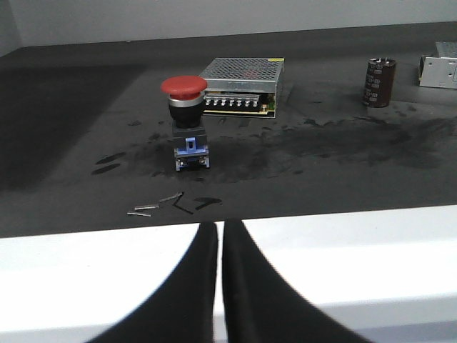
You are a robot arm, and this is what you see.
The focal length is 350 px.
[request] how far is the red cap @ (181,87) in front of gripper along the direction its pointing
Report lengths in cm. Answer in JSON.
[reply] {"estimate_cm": 18.3}
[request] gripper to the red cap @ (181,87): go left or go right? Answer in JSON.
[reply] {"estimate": "left"}
